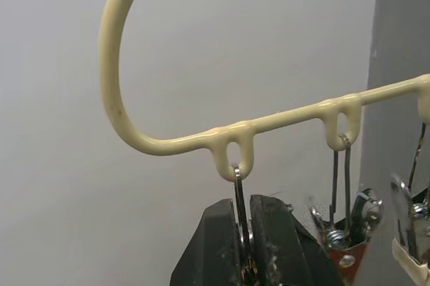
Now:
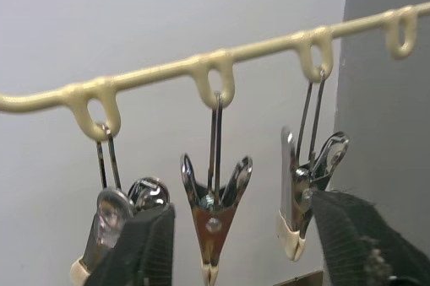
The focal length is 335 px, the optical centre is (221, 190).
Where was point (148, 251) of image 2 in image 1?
on the gripper
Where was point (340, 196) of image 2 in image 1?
on the gripper
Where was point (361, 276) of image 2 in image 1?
on the gripper
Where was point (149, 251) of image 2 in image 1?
on the gripper
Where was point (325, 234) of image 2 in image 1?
on the gripper
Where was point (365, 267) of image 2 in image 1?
on the gripper
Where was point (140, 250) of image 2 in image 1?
on the gripper
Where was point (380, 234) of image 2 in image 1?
on the gripper
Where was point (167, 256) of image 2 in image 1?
on the gripper
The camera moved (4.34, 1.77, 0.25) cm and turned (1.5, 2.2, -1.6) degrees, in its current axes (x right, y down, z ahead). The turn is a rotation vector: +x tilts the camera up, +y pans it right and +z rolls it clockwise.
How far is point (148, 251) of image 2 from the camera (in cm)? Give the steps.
In image 1: it moves with the camera, so can't triangulate
Depth ≈ 7.6 cm
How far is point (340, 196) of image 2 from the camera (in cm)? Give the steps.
In image 1: it moves with the camera, so can't triangulate
Depth ≈ 9.6 cm
